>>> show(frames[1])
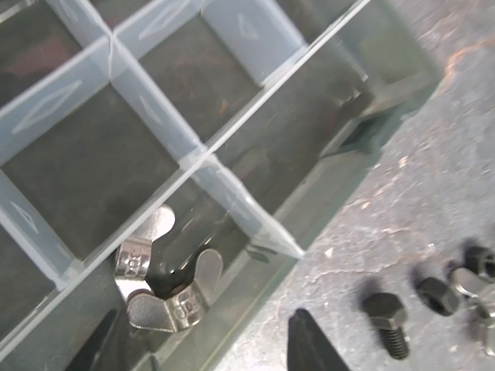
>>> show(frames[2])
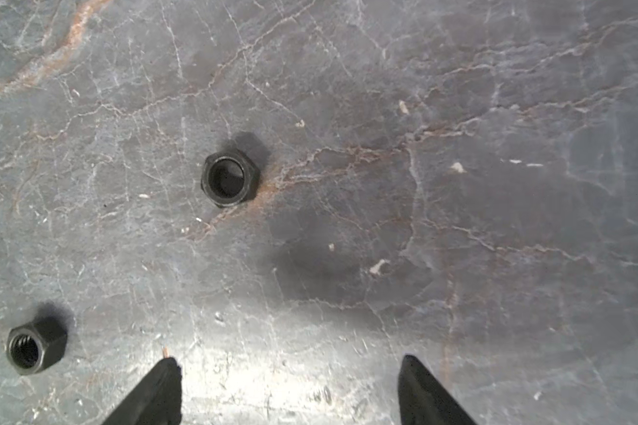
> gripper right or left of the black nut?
Right
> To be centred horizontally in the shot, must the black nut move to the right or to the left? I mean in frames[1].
Left
